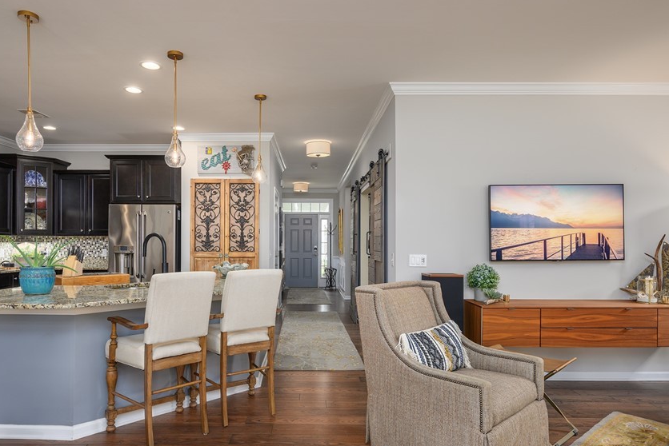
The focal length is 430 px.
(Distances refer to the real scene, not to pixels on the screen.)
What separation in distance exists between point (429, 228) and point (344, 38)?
1824 mm

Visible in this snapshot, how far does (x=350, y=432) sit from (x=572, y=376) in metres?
2.46

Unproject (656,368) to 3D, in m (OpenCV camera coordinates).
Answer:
(2.94, 1.35, 4.17)

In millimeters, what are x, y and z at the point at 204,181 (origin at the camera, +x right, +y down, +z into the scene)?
(-1788, -559, 5815)

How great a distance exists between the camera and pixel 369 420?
2570 millimetres

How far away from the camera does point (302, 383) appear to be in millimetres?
3751

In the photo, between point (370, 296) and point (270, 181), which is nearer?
point (370, 296)

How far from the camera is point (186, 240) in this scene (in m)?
5.78

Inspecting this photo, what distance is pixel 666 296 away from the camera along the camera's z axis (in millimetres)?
3925

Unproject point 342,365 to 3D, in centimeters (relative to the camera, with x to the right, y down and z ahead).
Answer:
(8, 145, 432)

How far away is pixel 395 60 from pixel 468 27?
2.09 feet

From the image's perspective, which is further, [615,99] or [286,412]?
[615,99]

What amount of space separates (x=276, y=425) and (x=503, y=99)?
11.4ft

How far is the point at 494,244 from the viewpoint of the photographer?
160 inches

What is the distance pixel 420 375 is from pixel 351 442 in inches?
29.4

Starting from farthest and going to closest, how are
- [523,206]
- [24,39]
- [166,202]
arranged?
1. [166,202]
2. [523,206]
3. [24,39]

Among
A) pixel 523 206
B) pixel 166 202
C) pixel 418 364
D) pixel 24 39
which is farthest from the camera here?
pixel 166 202

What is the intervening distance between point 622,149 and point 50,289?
4896 millimetres

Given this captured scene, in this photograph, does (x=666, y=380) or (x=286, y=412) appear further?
(x=666, y=380)

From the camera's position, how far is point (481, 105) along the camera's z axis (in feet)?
13.8

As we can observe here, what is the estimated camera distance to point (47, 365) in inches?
99.3

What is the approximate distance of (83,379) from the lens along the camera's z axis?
102 inches

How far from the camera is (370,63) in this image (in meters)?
3.62
